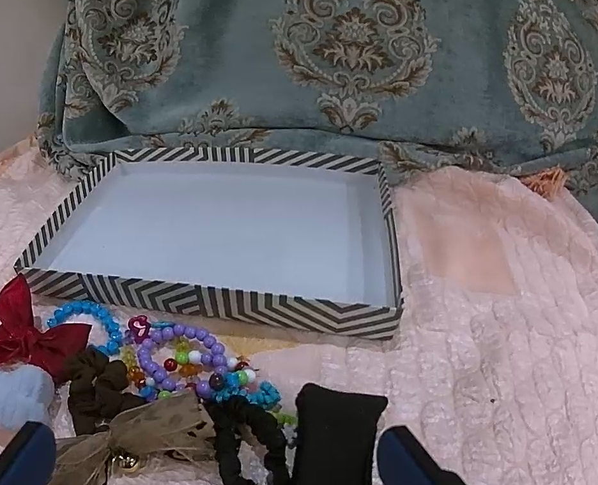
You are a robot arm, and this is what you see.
Give the 3D distance separating the point at (46, 24) and the point at (55, 365). Answer: approximately 58.2 centimeters
Is the point at (300, 281) farther from the camera than the black-and-white striped box seen at (206, 302), or is it the other way around? Don't guess: give missing if it isn't shown. Answer: the point at (300, 281)
If you stretched a string from the point at (415, 381) straight to the point at (502, 240), how long would it be? Answer: approximately 22.8 centimeters
